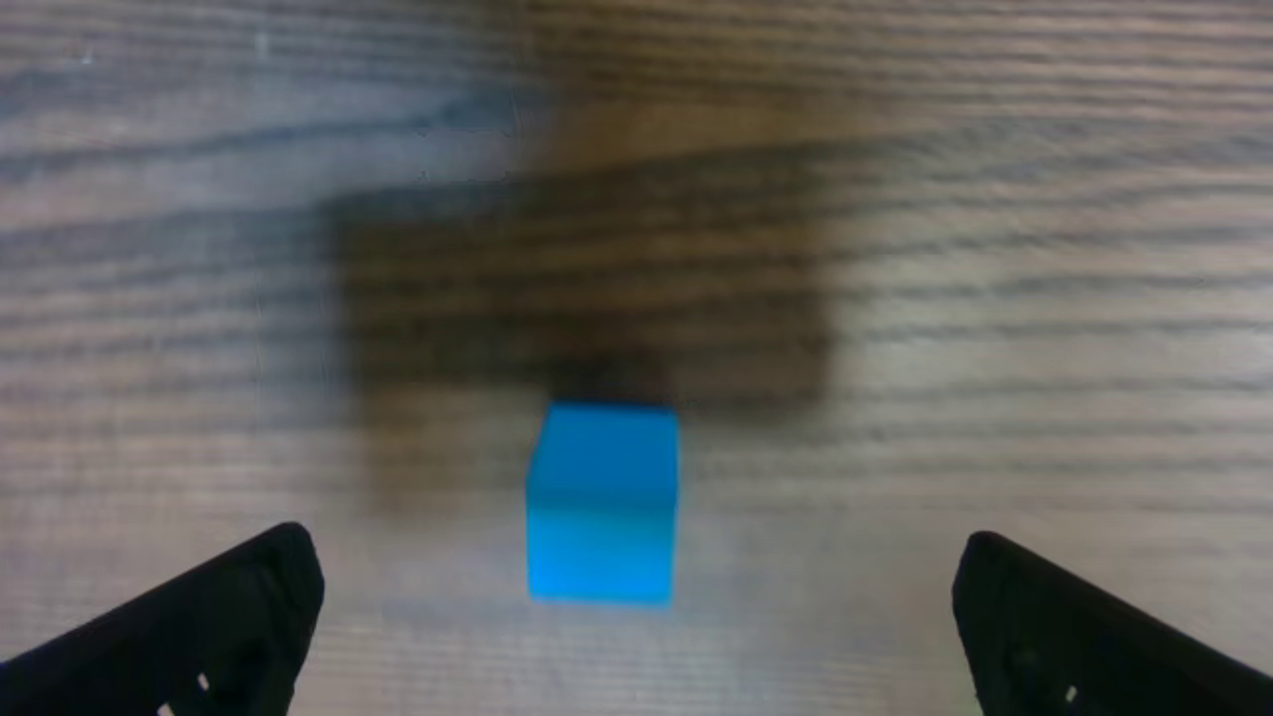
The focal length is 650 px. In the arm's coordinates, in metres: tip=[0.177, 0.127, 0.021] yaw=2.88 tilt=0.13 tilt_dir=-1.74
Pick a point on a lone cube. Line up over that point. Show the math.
Lone cube: pixel (603, 504)
Spot straight below the gripper: (636, 526)
Gap right in the image ≈ -0.006 m
Gap up in the image ≈ 0.004 m
Image right, in the arm's axes = (cos(yaw), sin(yaw)) = (cos(2.88), sin(2.88)) = (-0.966, 0.259)
Image up, in the arm's axes = (-sin(yaw), cos(yaw)) = (-0.259, -0.966)
Move = gap right × image right + gap up × image up = -0.006 × (-0.966, 0.259) + 0.004 × (-0.259, -0.966) = (0.005, -0.005) m
Target = tip + move = (0.177, 0.127) + (0.005, -0.005) = (0.182, 0.122) m
Distance to move = √(0.005² + (-0.005)²) = 0.007 m
Lined up already (within 0.02 m)? 0.007 < 0.02, so yes
